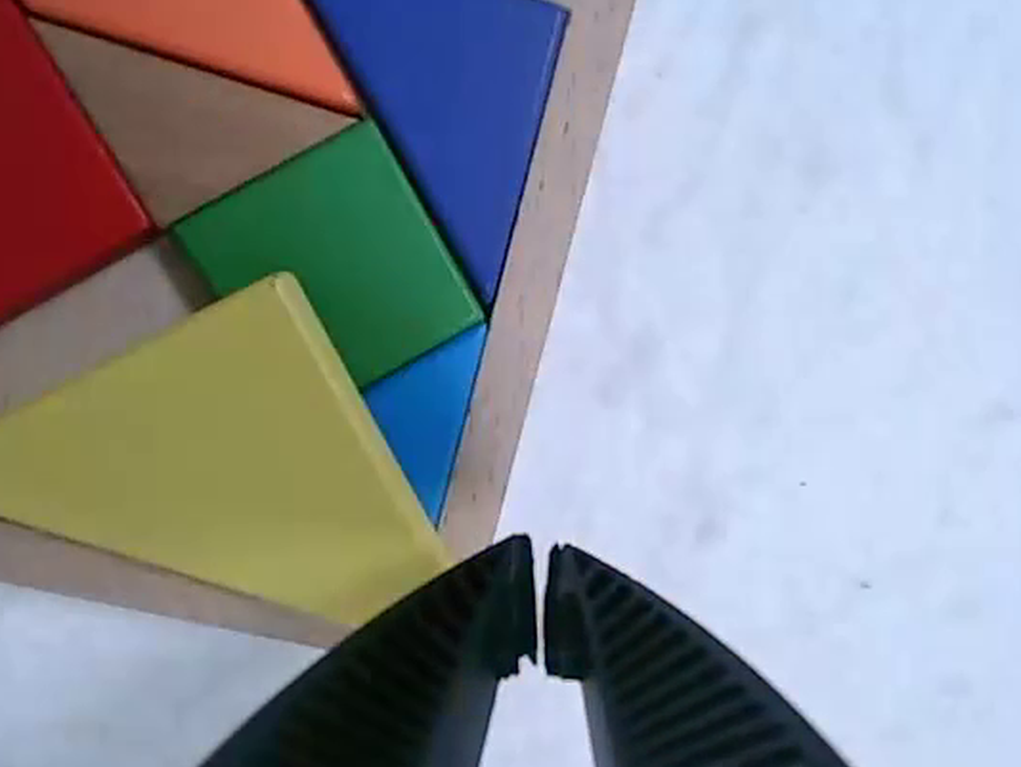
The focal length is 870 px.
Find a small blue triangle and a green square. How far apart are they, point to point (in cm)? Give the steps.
Small blue triangle: at (421, 412), depth ~ 14.1 cm
Green square: at (335, 240), depth ~ 13.5 cm
Offset across the image ~ 2.9 cm
Depth offset = 14.1 - 13.5 = 0.6 cm
Distance = sqrt(offset across the image**2 + depth offset**2) = sqrt(2.9**2 + 0.6**2) = 3.0 cm
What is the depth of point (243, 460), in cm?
13.2
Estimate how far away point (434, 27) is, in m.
0.133
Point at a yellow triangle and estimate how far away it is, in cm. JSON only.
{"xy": [192, 460], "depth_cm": 13.2}
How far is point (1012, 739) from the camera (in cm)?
17.8
